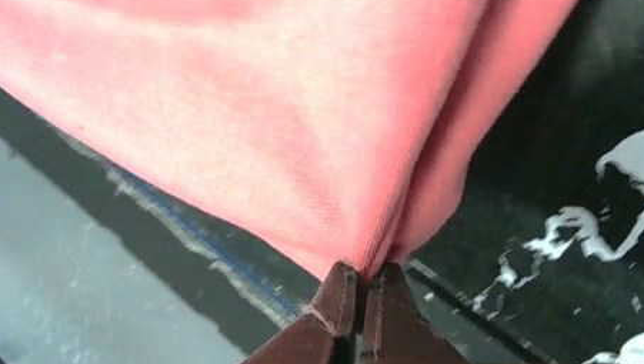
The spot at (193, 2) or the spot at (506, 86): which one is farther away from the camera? the spot at (193, 2)
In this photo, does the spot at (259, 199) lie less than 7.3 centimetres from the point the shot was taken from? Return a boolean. false
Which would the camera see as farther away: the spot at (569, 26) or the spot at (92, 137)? the spot at (92, 137)
